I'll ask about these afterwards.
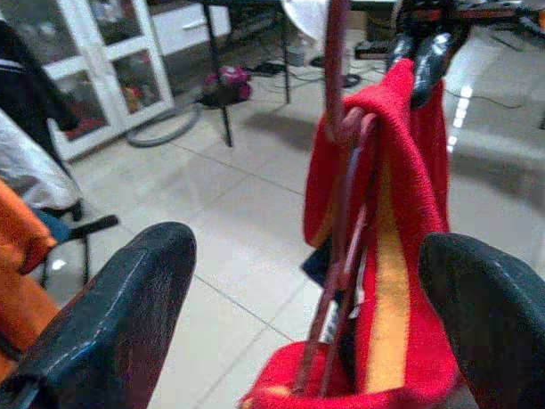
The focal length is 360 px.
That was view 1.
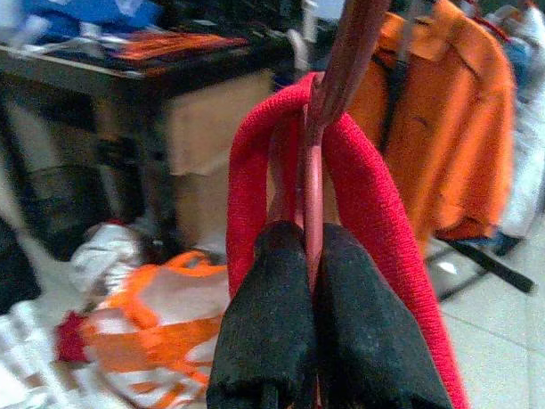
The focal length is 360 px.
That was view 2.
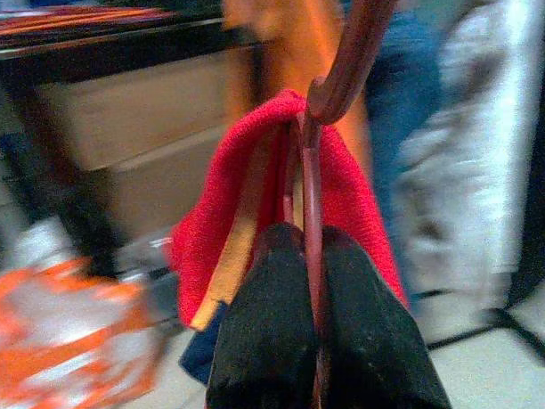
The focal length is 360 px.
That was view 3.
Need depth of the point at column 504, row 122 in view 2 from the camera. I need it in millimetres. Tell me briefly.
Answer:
The depth is 482 mm.
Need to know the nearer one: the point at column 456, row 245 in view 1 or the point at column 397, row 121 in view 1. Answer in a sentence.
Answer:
That would be the point at column 456, row 245 in view 1.
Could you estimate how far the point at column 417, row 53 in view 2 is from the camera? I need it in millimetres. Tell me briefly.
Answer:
Estimated at 561 mm.
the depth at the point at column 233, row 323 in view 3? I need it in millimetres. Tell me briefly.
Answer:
Estimated at 64 mm.
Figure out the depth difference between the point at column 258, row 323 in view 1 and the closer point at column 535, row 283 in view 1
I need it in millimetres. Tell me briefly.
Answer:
Around 924 mm deeper.
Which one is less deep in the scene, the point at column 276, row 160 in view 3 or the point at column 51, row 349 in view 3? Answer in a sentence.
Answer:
The closer one is the point at column 276, row 160 in view 3.
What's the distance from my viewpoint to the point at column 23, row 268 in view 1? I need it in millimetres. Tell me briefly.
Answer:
I'd estimate 640 mm.
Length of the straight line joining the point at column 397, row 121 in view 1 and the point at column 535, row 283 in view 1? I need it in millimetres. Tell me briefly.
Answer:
That's roughly 126 mm.
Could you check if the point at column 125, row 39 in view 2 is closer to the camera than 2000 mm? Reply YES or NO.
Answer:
YES
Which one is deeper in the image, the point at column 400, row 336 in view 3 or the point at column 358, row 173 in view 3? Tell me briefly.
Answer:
It's the point at column 358, row 173 in view 3.
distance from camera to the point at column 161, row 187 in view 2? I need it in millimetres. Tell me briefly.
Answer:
About 815 mm from the camera.
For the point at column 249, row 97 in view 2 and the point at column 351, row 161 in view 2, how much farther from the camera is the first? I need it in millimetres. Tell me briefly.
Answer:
I'd say 919 mm.
